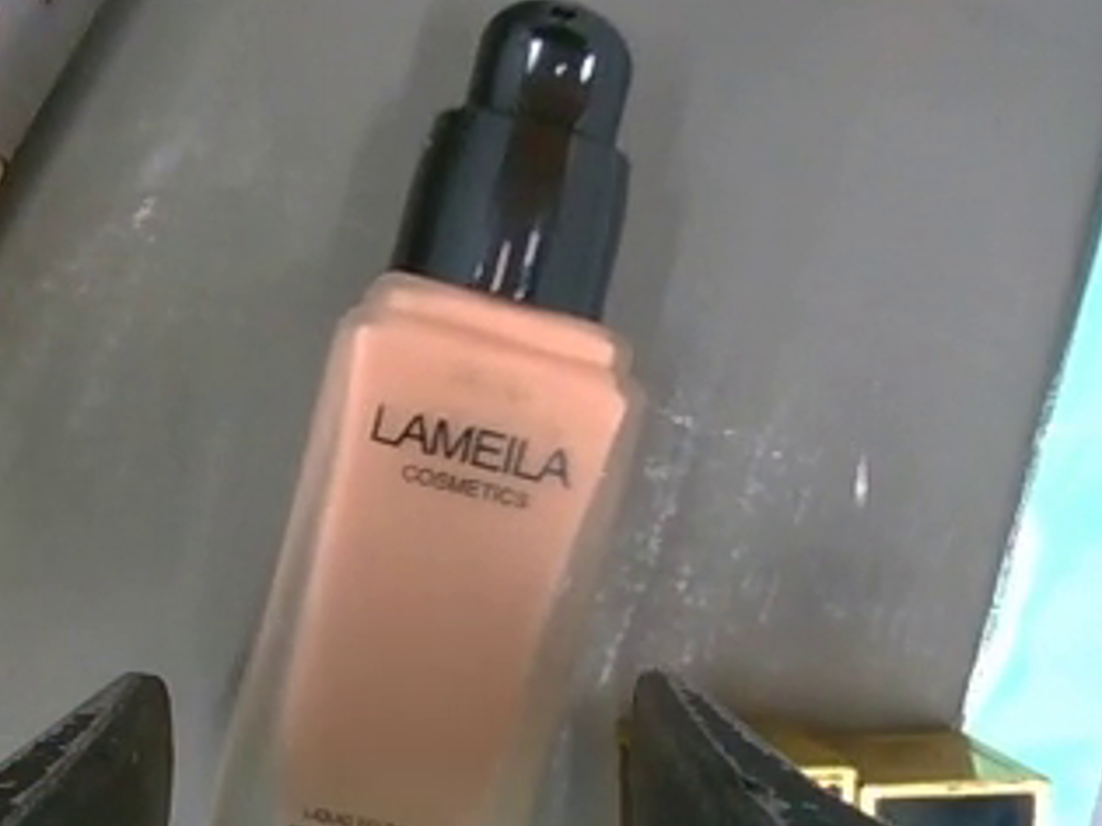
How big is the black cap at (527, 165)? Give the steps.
Real size ≈ 3.2 cm
Opposite edges: (494, 295), (570, 4)
Size in pixels = √((570 − 494)² + (295 − 4)²) = 301 px
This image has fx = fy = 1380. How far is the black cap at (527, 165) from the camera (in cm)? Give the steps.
Distance = focal length × real size ÷ size in pixels = 1380 × 3.2 ÷ 301 = 14.7 cm
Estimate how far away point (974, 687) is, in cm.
17.8
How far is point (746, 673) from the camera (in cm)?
17.5
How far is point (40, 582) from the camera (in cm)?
16.4
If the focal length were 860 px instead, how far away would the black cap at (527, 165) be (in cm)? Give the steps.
Distance = focal length × real size ÷ size in pixels = 860 × 3.2 ÷ 301 = 9.1 cm
